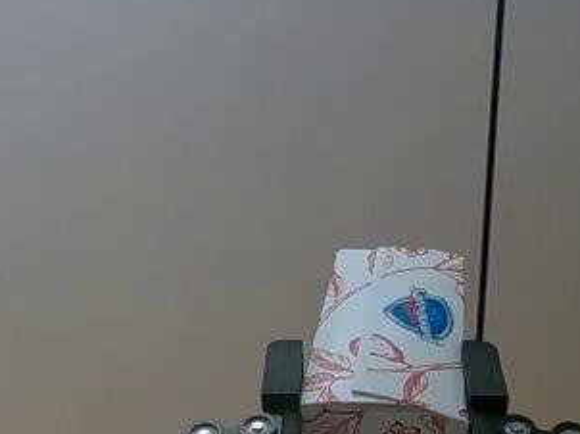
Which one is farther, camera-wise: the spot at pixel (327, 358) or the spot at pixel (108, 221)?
The spot at pixel (108, 221) sits farther back.
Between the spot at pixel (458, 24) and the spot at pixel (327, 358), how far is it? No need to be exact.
Just about 12 inches.
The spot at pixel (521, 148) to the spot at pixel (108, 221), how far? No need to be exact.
Approximately 10 inches.
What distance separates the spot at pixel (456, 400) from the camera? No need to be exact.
The spot at pixel (456, 400) sits about 6 inches away.
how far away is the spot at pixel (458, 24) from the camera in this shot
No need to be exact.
The spot at pixel (458, 24) sits about 16 inches away.
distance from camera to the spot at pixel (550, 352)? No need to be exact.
I'd estimate 17 inches.
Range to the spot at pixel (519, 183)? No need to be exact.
About 17 inches from the camera.
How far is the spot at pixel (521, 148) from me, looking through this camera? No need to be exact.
I'd estimate 17 inches.
